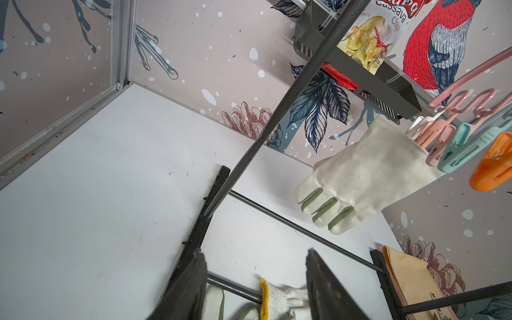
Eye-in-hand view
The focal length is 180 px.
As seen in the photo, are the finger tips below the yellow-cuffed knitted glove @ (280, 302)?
no
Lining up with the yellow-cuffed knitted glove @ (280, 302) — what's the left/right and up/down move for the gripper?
4.8 cm right; 29.2 cm down
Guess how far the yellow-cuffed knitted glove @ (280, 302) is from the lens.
33.6 cm
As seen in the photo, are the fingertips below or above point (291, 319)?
above
